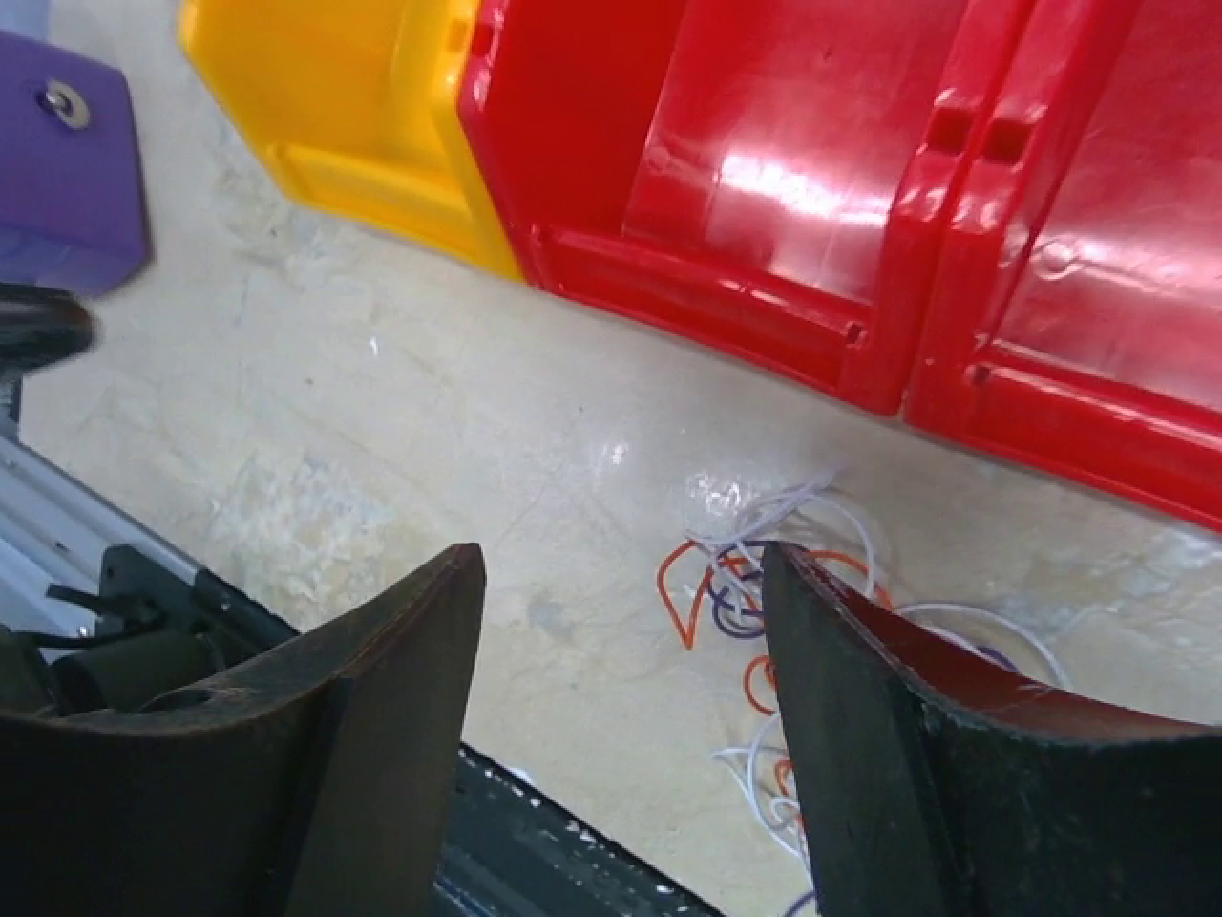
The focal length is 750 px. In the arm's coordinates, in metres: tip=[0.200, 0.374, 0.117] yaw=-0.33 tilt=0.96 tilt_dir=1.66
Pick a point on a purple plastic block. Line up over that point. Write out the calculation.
Purple plastic block: pixel (73, 234)
Going straight down, the gripper lands at: (784, 517)
Error right in the picture ≈ -0.326 m
Error up in the picture ≈ 0.123 m
Picture right, in the arm's axes = (cos(yaw), sin(yaw)) = (cos(-0.33), sin(-0.33)) = (0.946, -0.324)
Picture up, in the arm's axes = (-sin(yaw), cos(yaw)) = (0.324, 0.946)
Move = error right · picture right + error up · picture up = -0.326 · (0.946, -0.324) + 0.123 · (0.324, 0.946) = (-0.269, 0.222) m
Goal = tip + move = (0.200, 0.374) + (-0.269, 0.222) = (-0.069, 0.596) m
Distance to move = √((-0.269)² + 0.222²) = 0.349 m
Lined up to begin with (within 0.02 m)? 0.349 ≥ 0.02, so no
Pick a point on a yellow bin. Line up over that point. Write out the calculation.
Yellow bin: pixel (337, 90)
Going straight down, the gripper lands at: (784, 517)
Error right in the picture ≈ -0.156 m
Error up in the picture ≈ 0.154 m
Picture right, in the arm's axes = (cos(yaw), sin(yaw)) = (cos(-0.33), sin(-0.33)) = (0.946, -0.324)
Picture up, in the arm's axes = (-sin(yaw), cos(yaw)) = (0.324, 0.946)
Move = error right · picture right + error up · picture up = -0.156 · (0.946, -0.324) + 0.154 · (0.324, 0.946) = (-0.098, 0.196) m
Goal = tip + move = (0.200, 0.374) + (-0.098, 0.196) = (0.102, 0.570) m
Distance to move = √((-0.098)² + 0.196²) = 0.219 m
Lined up to begin with (within 0.02 m)? 0.219 ≥ 0.02, so no
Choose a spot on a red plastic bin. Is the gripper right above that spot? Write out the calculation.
Red plastic bin: pixel (728, 172)
Going straight down, the gripper lands at: (784, 517)
Error right in the picture ≈ -0.016 m
Error up in the picture ≈ 0.108 m
Picture right, in the arm's axes = (cos(yaw), sin(yaw)) = (cos(-0.33), sin(-0.33)) = (0.946, -0.324)
Picture up, in the arm's axes = (-sin(yaw), cos(yaw)) = (0.324, 0.946)
Move = error right · picture right + error up · picture up = -0.016 · (0.946, -0.324) + 0.108 · (0.324, 0.946) = (0.020, 0.107) m
Goal = tip + move = (0.200, 0.374) + (0.020, 0.107) = (0.220, 0.481) m
Distance to move = √(0.020² + 0.107²) = 0.109 m
Lined up (within 0.02 m)? 0.109 ≥ 0.02, so no
